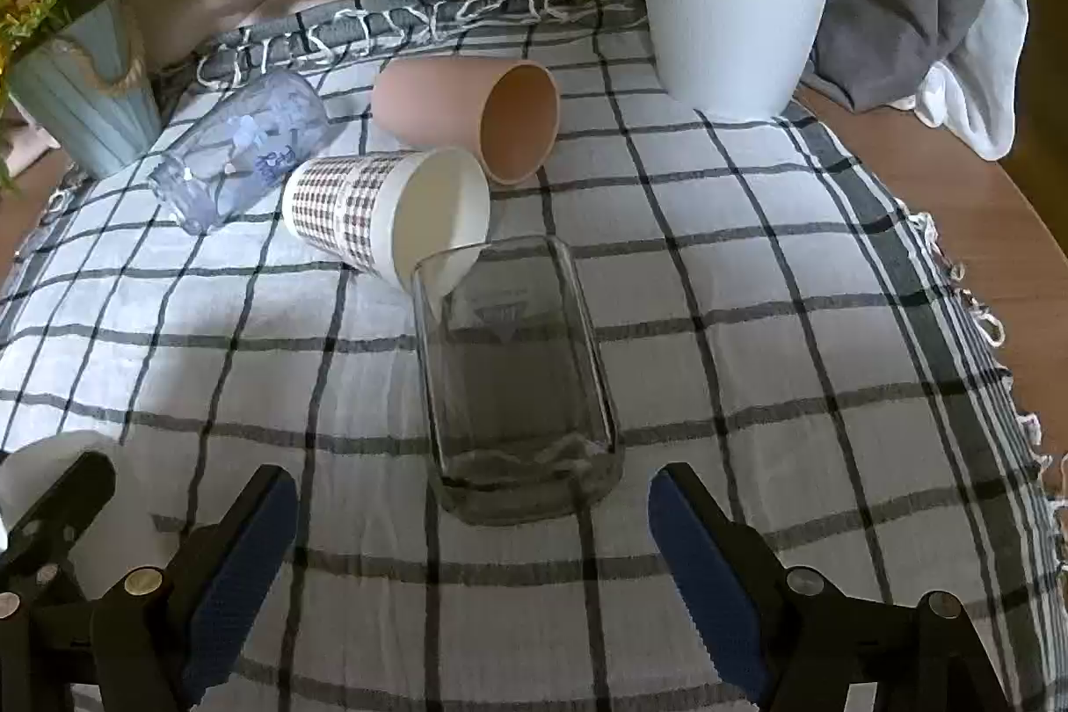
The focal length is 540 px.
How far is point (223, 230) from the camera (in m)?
0.33
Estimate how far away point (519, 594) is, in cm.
17.5
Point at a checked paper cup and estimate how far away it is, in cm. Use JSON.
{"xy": [383, 212], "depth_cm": 22.1}
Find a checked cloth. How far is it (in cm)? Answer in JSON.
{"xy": [442, 688], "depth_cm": 15.7}
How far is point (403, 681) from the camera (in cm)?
16.0
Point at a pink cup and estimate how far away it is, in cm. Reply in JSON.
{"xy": [412, 97], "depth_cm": 29.3}
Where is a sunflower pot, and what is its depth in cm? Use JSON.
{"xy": [80, 85], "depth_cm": 34.3}
